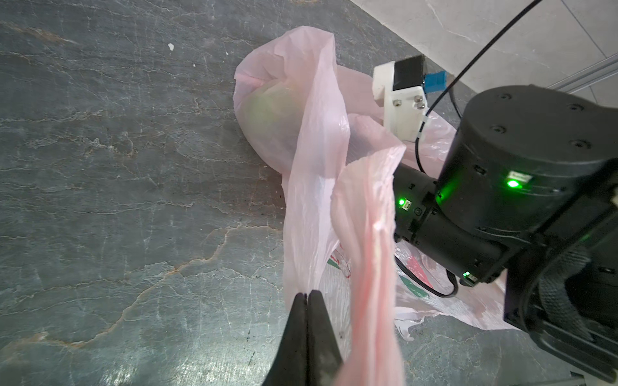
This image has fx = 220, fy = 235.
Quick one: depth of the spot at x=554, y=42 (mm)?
571
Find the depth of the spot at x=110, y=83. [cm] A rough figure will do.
25
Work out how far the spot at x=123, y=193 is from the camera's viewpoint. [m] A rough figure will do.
0.23
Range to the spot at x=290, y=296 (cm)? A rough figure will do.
12
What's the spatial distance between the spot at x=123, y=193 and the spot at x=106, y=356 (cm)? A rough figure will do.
14
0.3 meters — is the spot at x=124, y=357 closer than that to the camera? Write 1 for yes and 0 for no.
1
